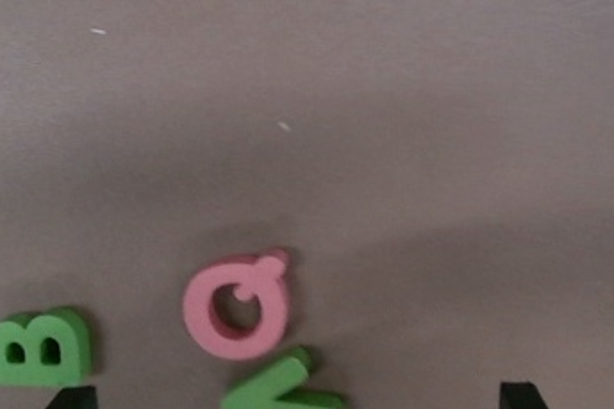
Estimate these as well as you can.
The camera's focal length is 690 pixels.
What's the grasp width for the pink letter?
It's about 1.3 inches across.
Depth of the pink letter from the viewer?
Looks like 8.4 inches.
